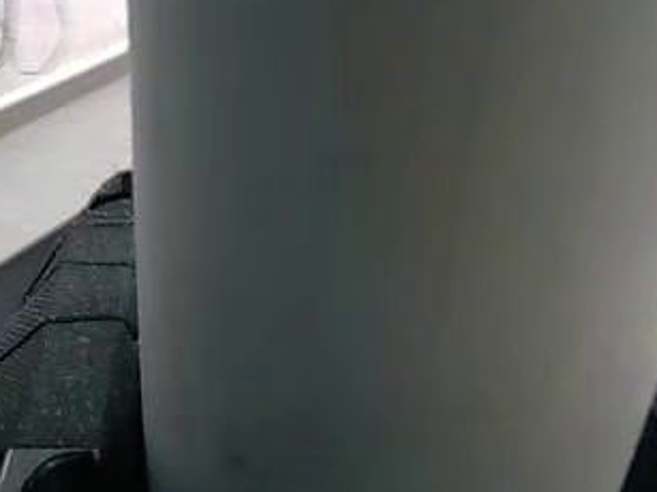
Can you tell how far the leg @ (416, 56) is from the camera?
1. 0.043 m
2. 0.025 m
1.
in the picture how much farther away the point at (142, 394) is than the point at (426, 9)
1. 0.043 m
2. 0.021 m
2.
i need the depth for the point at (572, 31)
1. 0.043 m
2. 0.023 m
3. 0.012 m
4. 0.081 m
1.
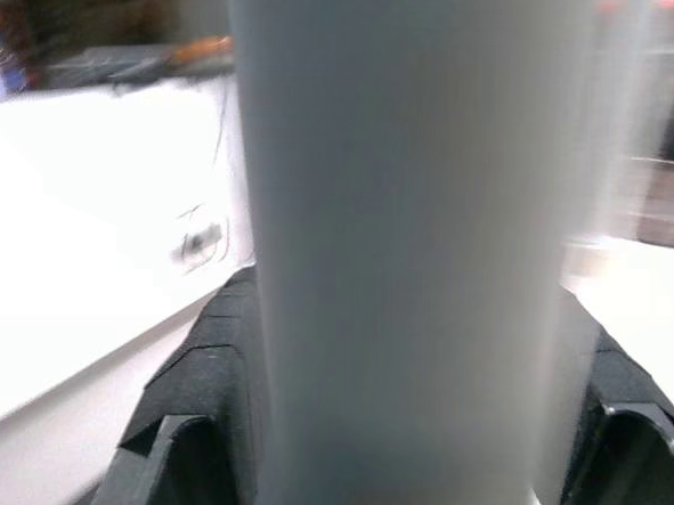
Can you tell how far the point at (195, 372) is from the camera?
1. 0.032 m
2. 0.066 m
2.
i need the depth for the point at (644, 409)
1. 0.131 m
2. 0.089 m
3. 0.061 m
3.
